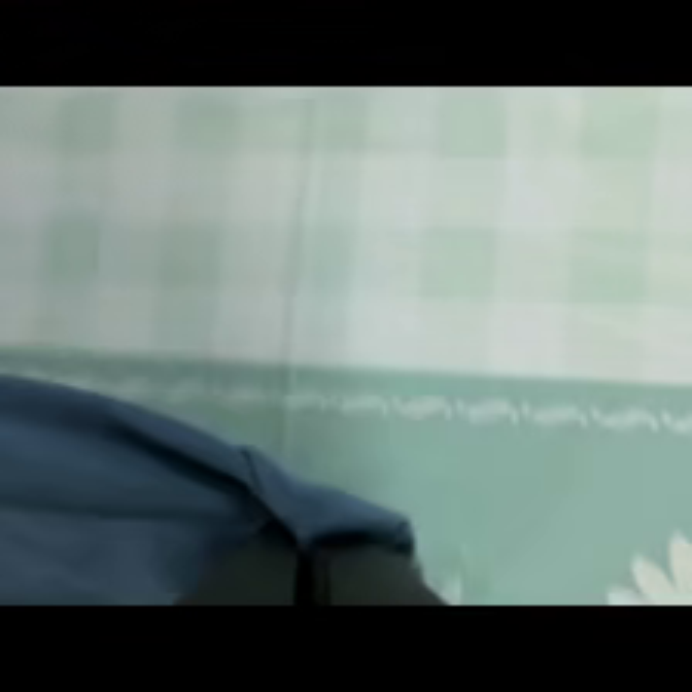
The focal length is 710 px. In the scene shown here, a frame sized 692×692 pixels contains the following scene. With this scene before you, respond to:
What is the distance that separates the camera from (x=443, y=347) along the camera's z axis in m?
0.40

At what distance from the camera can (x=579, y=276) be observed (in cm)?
39.2

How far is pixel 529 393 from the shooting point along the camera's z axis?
389mm

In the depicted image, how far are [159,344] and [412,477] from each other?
170 mm

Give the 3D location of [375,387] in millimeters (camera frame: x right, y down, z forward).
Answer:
(43, 2, 407)

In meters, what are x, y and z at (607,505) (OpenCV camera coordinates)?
(0.161, 0.063, 0.372)

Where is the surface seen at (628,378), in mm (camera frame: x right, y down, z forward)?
(175, -3, 379)

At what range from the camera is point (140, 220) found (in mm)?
438

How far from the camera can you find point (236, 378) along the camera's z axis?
0.42m

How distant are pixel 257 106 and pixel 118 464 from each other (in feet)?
0.76

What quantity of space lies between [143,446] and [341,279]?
0.489 feet

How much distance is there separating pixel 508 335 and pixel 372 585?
0.936 feet

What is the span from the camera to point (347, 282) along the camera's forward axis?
417 millimetres

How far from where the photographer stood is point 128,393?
0.43 m

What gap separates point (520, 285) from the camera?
0.40m

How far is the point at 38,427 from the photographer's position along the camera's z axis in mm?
390

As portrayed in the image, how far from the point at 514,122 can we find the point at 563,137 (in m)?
0.03

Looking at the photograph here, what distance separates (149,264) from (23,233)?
0.278 ft
